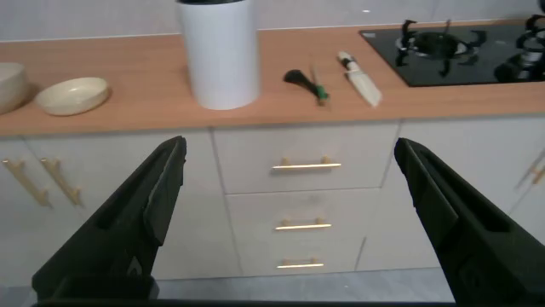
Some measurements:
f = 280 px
The depth at pixel 357,176 is 25.9 in.
The depth at pixel 286,67 is 26.8 in.
The depth at pixel 54,152 is 22.4 in.
